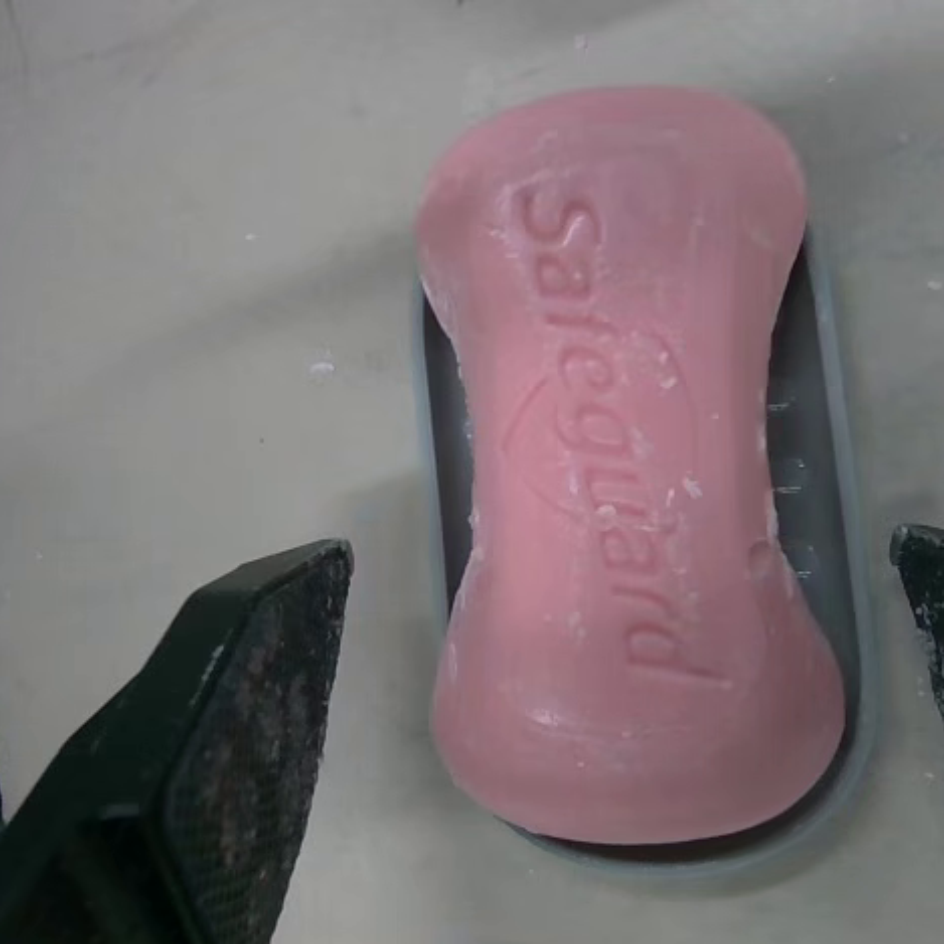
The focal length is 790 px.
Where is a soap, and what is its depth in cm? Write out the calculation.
Position in the image: (618, 546)
Edge pixels: (619, 91), (642, 843)
Apparent span = √((642 - 619)² + (843 - 91)²) = 752 px
Physical span ≈ 8.1 cm
Depth = focal length · physical span / apparent span = 790 · 8.1 / 752 = 8.5 cm
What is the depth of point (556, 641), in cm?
8.3
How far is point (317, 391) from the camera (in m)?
0.128
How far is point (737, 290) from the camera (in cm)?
8.7
